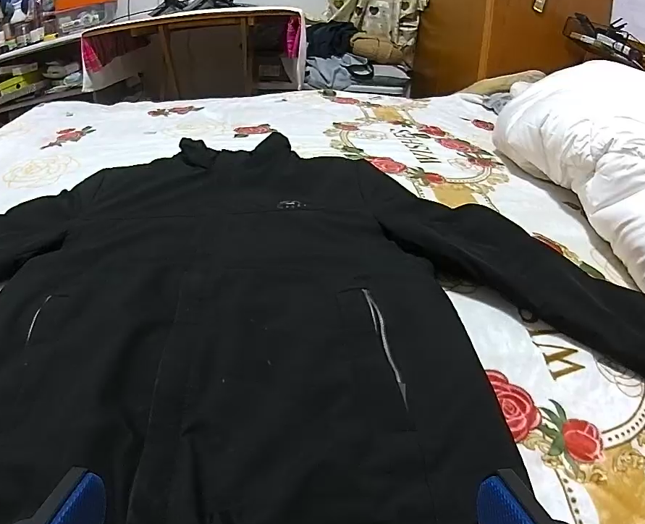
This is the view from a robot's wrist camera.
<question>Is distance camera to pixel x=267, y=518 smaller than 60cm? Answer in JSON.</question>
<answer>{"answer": true}</answer>
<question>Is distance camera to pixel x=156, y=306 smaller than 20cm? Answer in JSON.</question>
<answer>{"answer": false}</answer>
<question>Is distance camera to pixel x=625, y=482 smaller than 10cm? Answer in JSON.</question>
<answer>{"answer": false}</answer>
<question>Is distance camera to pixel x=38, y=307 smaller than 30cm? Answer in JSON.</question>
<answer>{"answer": false}</answer>
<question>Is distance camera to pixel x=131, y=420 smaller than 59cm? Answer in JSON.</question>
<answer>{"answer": true}</answer>
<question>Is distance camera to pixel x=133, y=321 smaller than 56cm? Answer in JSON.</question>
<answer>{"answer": true}</answer>
